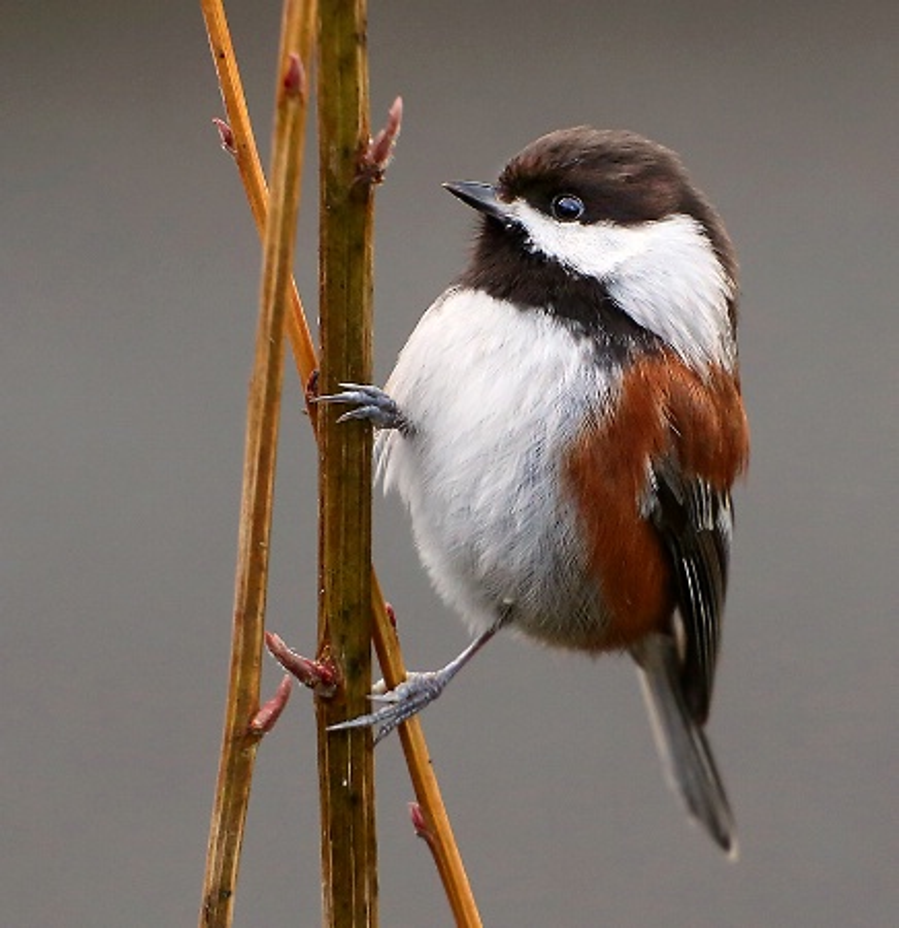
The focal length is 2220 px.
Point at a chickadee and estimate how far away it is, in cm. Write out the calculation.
Position in the image: (582, 429)
Endpoints: (563, 133), (730, 850)
Apparent size = √((730 − 563)² + (850 − 133)²) = 736 px
Actual size ≈ 11.1 cm
Depth = focal length × actual size / apparent size = 2220 × 11.1 / 736 = 33.5 cm
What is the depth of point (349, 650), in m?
0.258
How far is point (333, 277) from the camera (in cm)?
24.9
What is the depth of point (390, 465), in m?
0.343
